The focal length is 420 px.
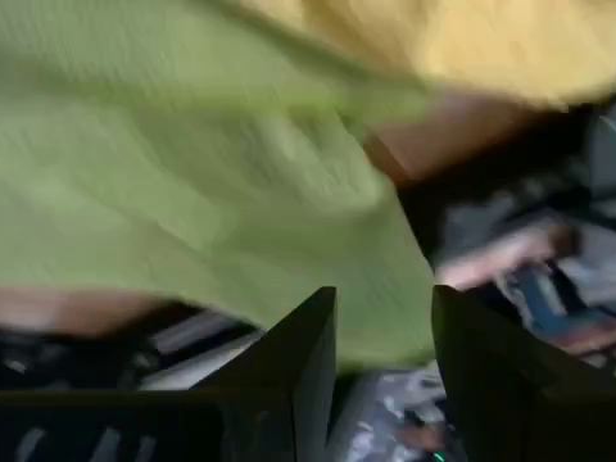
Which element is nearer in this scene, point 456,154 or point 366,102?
point 366,102

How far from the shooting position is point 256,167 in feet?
0.541

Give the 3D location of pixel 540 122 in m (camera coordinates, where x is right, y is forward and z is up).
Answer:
(0.102, 0.172, 0.048)

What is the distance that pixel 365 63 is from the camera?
137mm

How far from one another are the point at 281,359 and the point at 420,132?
12.8 cm

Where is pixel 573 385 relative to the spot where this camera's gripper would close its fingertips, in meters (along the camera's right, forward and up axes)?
(0.016, -0.052, -0.003)

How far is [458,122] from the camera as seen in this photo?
0.165 meters

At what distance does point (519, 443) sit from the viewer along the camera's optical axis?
60mm

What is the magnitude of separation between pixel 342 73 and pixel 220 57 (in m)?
0.040

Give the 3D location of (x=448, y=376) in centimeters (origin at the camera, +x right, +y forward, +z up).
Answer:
(3.1, 8.9, -3.2)

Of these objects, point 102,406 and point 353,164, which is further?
point 353,164

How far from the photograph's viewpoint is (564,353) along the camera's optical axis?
0.214 feet

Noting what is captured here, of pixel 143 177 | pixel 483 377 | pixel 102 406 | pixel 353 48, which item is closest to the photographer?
pixel 102 406

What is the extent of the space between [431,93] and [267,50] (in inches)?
2.42

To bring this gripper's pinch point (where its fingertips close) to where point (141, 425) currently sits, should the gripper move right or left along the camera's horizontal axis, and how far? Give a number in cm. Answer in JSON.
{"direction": "left", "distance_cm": 3.6}

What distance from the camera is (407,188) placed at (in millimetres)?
197

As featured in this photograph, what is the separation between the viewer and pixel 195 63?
130 millimetres

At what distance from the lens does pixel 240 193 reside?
6.95 inches

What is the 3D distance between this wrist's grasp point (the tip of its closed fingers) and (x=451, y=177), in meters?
0.107

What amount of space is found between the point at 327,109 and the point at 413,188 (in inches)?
2.60

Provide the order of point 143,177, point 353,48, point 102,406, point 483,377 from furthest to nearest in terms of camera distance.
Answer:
point 143,177 → point 353,48 → point 483,377 → point 102,406

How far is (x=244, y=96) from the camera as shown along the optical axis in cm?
14.1

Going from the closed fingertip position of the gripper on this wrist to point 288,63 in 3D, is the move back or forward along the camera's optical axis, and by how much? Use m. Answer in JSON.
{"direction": "forward", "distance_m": 0.028}

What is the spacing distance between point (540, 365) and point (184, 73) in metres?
0.123

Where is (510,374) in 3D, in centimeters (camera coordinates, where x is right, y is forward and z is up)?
(3.2, 6.2, -2.3)

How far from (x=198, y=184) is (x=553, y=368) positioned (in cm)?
14.3

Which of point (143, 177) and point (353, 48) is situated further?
point (143, 177)
